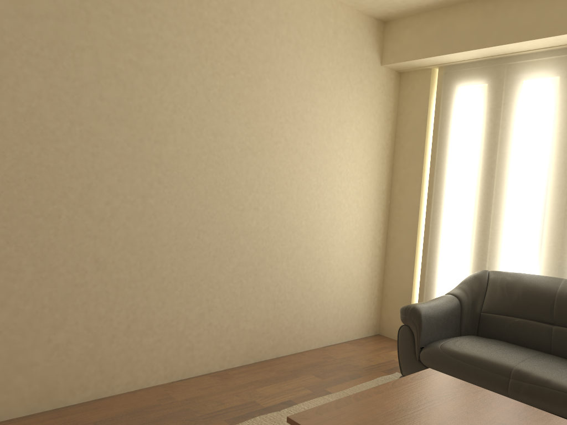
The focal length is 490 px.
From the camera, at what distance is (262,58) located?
369 cm

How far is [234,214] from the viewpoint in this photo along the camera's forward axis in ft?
12.0

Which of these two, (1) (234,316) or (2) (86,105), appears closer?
(2) (86,105)

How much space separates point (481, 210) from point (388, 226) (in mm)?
974

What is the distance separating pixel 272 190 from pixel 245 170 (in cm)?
31

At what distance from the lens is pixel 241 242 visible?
372 cm

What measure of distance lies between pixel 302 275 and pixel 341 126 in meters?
1.35

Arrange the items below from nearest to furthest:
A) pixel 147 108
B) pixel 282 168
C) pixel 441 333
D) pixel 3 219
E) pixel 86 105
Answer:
pixel 3 219
pixel 86 105
pixel 147 108
pixel 441 333
pixel 282 168

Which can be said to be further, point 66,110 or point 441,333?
point 441,333

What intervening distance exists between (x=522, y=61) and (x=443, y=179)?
1.13m

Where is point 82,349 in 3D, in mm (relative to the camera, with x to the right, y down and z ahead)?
(-1229, 839, 3006)

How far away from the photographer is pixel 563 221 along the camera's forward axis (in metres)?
3.64

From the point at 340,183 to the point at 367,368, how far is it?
158cm

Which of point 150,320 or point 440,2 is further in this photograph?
point 440,2

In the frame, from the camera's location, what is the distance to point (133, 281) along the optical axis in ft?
10.4

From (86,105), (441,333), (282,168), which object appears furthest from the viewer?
(282,168)

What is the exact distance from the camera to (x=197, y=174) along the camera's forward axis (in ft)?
11.2

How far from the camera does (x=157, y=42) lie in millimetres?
3141

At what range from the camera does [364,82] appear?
175 inches

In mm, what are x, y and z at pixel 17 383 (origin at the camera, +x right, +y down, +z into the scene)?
(-1505, 971, 2783)

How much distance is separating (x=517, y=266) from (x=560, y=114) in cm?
120

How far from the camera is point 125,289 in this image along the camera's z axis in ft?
10.3

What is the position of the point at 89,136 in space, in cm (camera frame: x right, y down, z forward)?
(-115, -45, 292)
